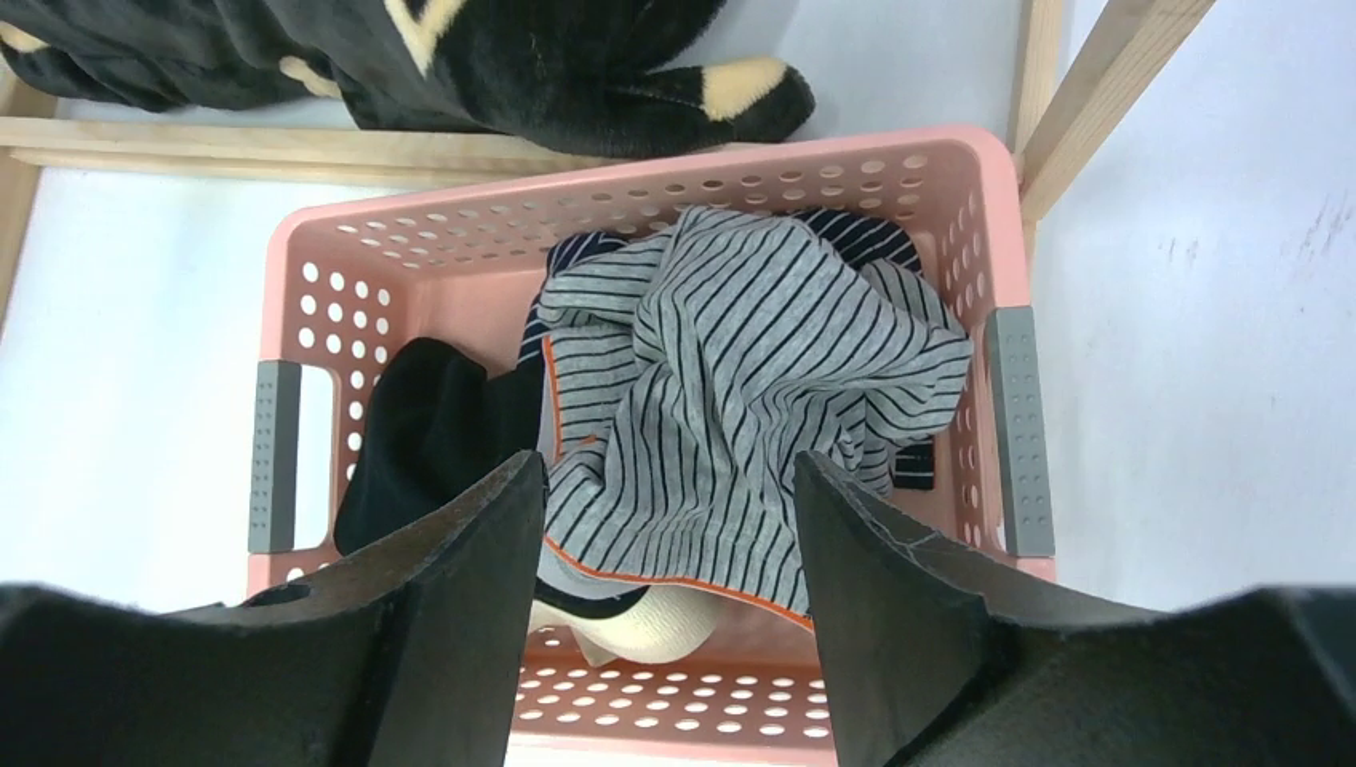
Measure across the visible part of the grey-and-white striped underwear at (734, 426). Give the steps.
Actual size ~ 12.0 cm
Edges: (702, 584), (778, 218)
Size in the image = sqrt((778 - 702)**2 + (584 - 218)**2) = 374 px
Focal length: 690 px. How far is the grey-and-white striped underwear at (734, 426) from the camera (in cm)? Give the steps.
Depth = focal length * actual size / size in the image = 690 * 12.0 / 374 = 22.1 cm
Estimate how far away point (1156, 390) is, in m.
0.283
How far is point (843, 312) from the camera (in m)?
0.214
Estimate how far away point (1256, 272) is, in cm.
27.9
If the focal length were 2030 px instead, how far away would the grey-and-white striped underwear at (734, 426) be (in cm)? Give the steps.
Depth = focal length * actual size / size in the image = 2030 * 12.0 / 374 = 65.1 cm
